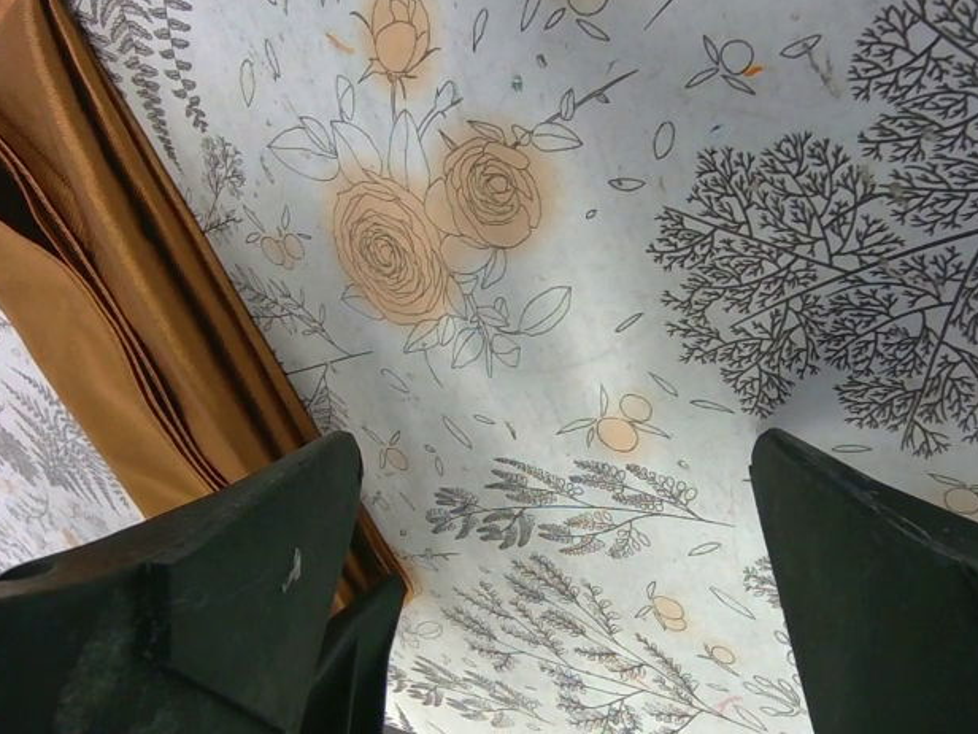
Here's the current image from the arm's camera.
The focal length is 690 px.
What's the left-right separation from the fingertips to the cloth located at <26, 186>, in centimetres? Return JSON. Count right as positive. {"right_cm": -19.1}
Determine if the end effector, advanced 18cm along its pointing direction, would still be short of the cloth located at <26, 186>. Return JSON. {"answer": false}
